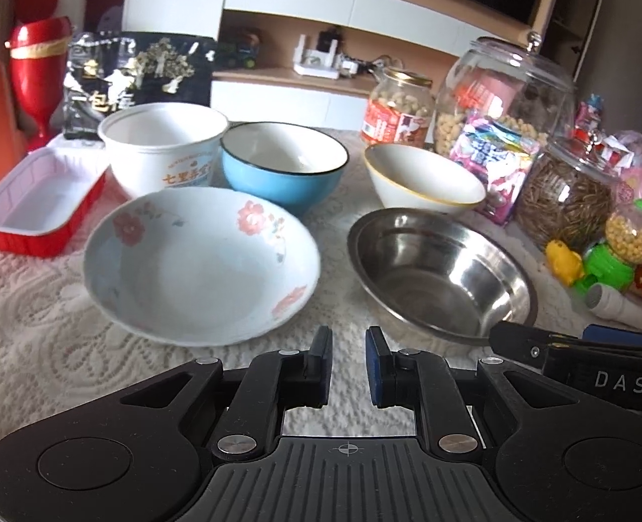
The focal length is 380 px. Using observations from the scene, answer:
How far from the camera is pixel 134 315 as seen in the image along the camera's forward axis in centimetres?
25.4

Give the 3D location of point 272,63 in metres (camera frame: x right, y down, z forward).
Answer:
(-0.275, -1.044, 1.794)

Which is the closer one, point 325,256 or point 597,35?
point 325,256

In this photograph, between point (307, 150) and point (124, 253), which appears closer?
point (124, 253)

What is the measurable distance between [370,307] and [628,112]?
3.603 m

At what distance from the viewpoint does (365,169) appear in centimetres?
55.5

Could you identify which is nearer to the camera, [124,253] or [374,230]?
[124,253]

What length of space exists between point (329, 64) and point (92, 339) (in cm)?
198.5

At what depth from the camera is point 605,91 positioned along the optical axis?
213.7 centimetres

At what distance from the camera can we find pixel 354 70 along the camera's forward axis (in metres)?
1.890

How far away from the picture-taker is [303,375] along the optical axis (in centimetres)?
10.0

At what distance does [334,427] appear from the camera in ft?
0.748

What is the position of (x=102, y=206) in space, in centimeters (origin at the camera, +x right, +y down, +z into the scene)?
(-24.1, -5.7, 35.9)

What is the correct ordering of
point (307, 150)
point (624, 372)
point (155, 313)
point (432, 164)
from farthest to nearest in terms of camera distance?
point (432, 164)
point (307, 150)
point (155, 313)
point (624, 372)

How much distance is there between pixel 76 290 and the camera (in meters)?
0.263

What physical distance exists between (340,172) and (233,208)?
0.113 meters

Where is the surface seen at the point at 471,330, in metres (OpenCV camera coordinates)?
(0.136, 0.064, 0.318)

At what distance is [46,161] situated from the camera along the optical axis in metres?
0.361

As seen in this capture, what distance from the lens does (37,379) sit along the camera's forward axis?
0.193 m

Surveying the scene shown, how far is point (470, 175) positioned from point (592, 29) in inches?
94.54

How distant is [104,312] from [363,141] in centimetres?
55.1

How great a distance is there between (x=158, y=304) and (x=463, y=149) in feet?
1.519

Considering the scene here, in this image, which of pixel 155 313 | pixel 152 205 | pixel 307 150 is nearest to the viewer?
pixel 155 313
